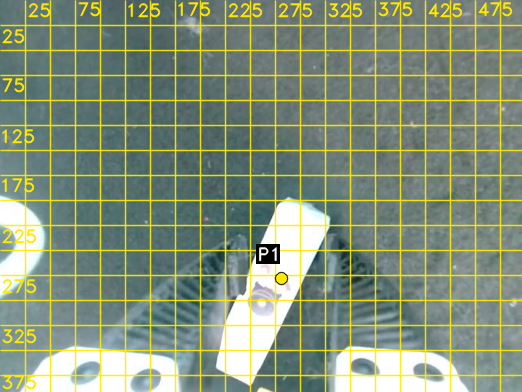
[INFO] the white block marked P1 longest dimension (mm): 69
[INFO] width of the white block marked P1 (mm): 17
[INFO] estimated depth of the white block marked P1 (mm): 123
